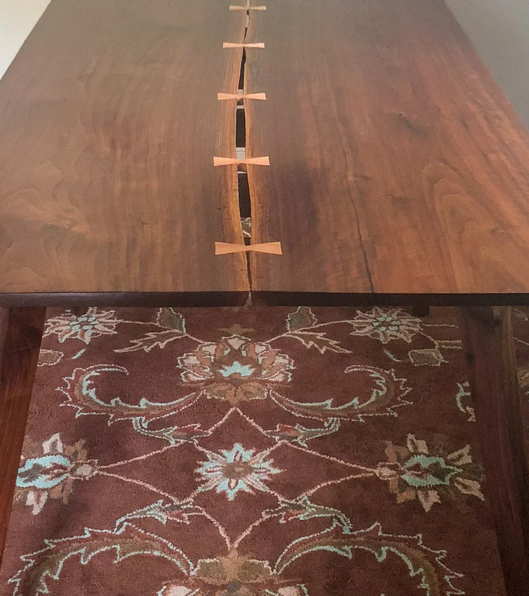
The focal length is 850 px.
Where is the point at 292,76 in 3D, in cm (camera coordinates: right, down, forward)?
(5, -39, 153)

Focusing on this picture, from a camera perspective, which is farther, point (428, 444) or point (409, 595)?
point (428, 444)

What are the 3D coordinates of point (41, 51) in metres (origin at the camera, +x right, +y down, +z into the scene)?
(-0.43, -0.47, 1.64)

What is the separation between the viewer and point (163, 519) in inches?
56.0

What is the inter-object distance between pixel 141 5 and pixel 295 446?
3.48ft

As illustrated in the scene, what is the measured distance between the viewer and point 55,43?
169 cm

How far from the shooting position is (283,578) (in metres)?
1.31

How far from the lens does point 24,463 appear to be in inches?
60.9

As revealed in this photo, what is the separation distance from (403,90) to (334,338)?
64 cm

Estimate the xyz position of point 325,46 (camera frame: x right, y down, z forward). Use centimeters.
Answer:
(12, -49, 169)

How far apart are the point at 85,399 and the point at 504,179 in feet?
3.16

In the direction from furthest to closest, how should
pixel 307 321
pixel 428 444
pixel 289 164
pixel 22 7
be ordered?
1. pixel 22 7
2. pixel 307 321
3. pixel 428 444
4. pixel 289 164

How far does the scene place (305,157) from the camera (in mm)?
1223

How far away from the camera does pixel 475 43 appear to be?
2.44 meters

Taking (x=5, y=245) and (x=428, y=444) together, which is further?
(x=428, y=444)

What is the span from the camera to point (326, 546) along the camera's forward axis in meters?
1.37

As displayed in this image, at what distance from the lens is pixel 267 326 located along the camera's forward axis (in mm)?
1976

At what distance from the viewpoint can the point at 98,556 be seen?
135 cm

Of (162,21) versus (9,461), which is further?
(162,21)

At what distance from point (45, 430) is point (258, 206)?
0.78 m

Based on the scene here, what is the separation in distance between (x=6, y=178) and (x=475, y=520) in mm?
928

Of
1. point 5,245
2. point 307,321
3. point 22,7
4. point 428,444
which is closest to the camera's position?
point 5,245

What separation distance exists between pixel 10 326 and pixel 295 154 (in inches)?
19.1
